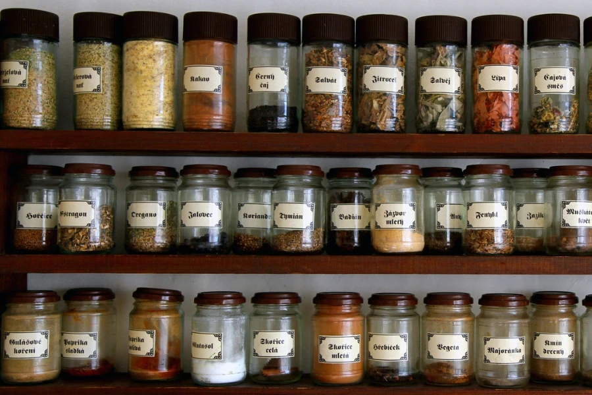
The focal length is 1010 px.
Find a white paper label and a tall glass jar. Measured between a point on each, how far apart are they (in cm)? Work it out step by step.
White paper label: at (441, 80), depth: about 119.4 cm
Tall glass jar: at (271, 66), depth: about 120.1 cm
Gap across the image: about 20.1 cm
Depth gap = 120.1 - 119.4 = 0.7 cm
Total distance = sqrt(gap across the image^2 + depth gap^2) = sqrt(20.1^2 + 0.7^2) = 20.1 cm
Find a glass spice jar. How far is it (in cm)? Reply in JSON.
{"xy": [328, 73], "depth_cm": 119.4}
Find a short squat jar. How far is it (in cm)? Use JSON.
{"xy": [503, 341], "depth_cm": 120.1}
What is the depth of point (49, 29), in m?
1.22
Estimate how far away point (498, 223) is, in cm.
119.1
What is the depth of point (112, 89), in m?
1.21
